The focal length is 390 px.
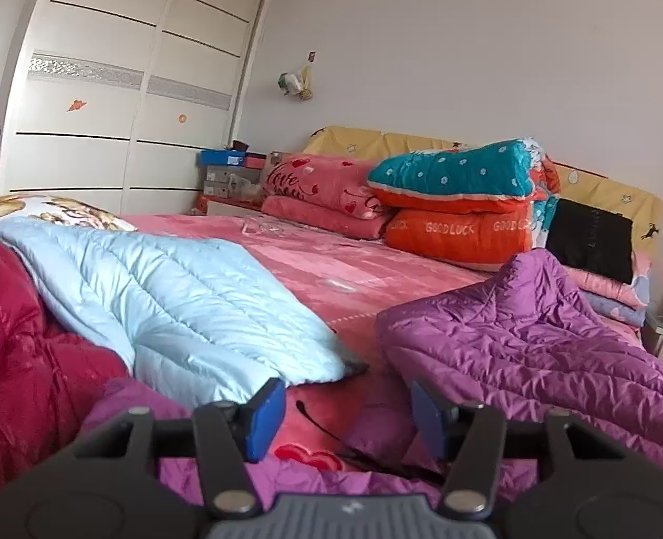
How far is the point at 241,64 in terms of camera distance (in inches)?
97.13

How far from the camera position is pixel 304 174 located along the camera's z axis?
1.665 metres

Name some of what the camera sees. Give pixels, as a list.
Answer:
- bed (353, 267)

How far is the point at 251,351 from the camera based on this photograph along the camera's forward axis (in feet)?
1.011

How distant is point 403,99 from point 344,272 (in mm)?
1386

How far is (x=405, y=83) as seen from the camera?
1895mm

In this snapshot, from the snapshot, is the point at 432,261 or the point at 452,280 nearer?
the point at 452,280

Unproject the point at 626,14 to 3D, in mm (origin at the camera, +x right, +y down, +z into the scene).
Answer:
(1395, -1275, 1176)

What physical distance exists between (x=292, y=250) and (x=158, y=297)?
76.4cm

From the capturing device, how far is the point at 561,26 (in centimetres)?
139.2

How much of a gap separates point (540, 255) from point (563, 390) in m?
0.275

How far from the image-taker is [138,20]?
5.716 ft

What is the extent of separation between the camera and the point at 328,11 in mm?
2109

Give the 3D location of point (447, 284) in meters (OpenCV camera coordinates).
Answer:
(0.313, 0.038, 1.032)

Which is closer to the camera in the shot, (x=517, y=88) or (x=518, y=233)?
(x=518, y=233)

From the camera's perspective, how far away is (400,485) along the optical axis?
0.225 meters

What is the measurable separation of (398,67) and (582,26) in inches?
40.33

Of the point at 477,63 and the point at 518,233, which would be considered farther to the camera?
the point at 477,63
